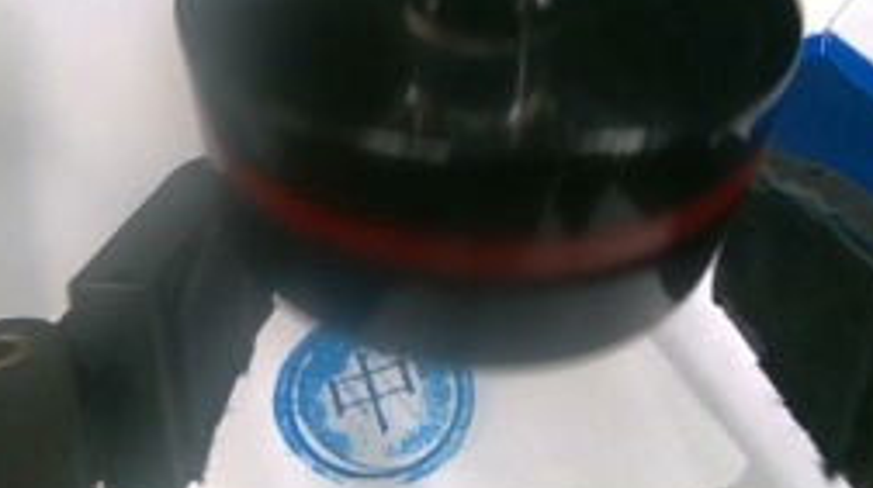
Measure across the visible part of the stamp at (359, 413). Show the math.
Actual size ≈ 4.2 cm
Edge pixels: (275, 388), (457, 442)
Apparent size = sqrt((457 - 275)^2 + (442 - 388)^2) = 190 px
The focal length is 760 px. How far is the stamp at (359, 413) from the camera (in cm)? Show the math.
Depth = focal length * actual size / apparent size = 760 * 4.2 / 190 = 16.8 cm
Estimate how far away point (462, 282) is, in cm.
8.0
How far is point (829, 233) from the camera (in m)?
0.081
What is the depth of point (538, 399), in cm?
17.0
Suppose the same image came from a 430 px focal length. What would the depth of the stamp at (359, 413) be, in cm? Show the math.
Depth = focal length * actual size / apparent size = 430 * 4.2 / 190 = 9.5 cm
